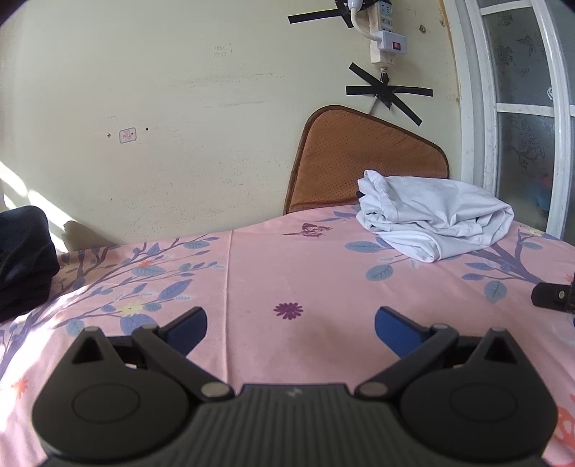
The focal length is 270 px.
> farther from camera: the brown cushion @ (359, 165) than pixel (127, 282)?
Yes.
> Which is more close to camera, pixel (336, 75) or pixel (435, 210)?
Pixel (435, 210).
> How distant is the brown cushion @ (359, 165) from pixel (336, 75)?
19.0 cm.
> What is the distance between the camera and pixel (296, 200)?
51.1 cm.
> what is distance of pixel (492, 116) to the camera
46.1 cm.
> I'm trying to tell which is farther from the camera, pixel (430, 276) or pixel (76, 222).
Pixel (76, 222).
